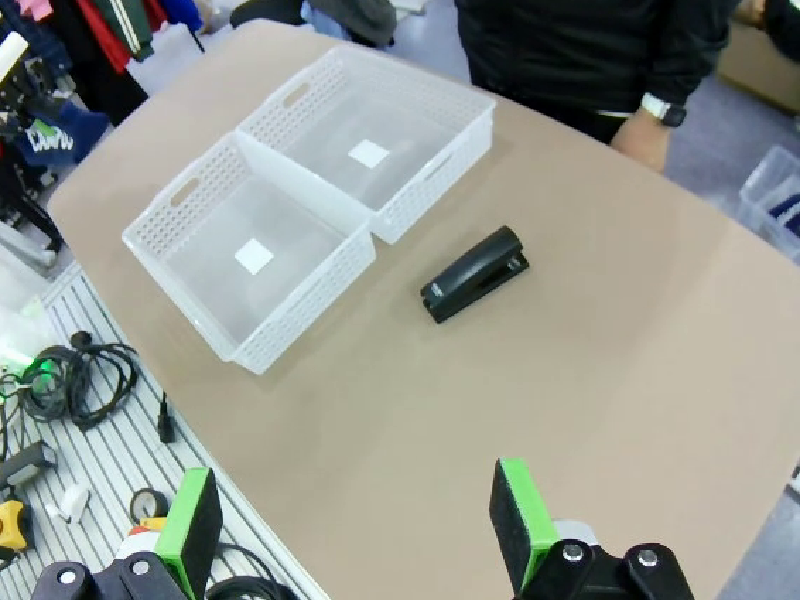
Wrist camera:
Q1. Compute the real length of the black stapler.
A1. 11.5 centimetres.

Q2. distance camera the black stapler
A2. 49.3 centimetres.

